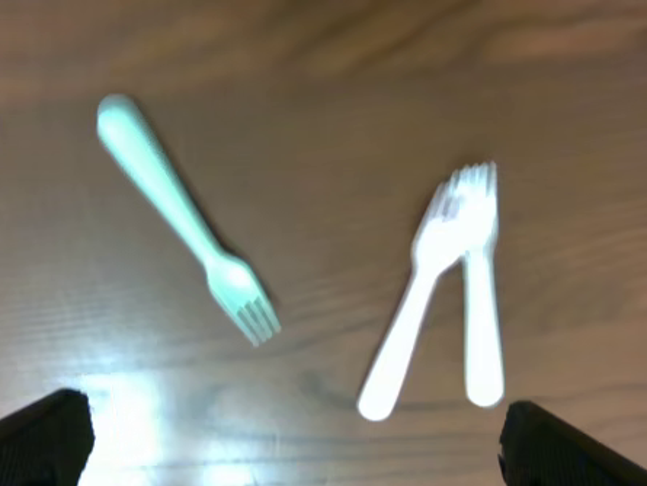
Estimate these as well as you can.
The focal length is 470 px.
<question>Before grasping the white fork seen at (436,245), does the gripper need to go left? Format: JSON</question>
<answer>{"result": false}</answer>
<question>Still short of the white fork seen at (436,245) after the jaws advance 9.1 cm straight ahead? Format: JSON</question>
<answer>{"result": true}</answer>
